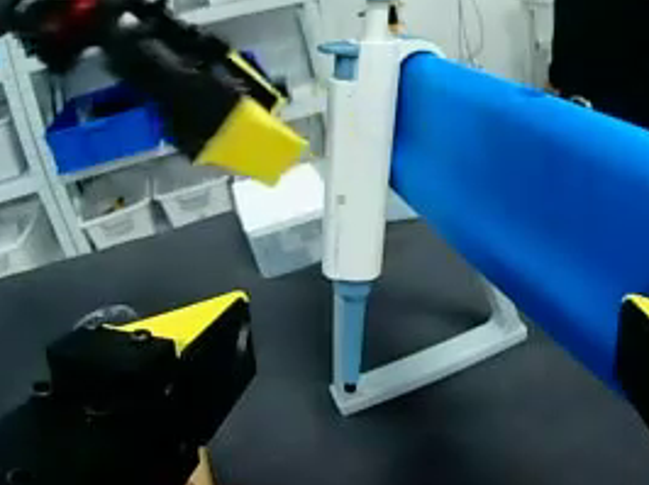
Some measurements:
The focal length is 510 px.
What's nearer the camera in this picture, the spot at (545, 420) or the spot at (476, 23)? spot at (545, 420)
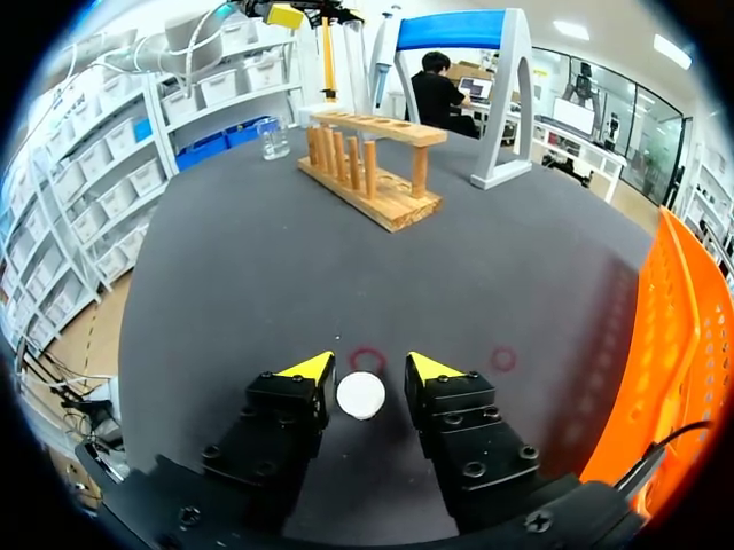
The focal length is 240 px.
What's nearer the camera in this picture, the spot at (514, 307) or the spot at (382, 250)? spot at (514, 307)
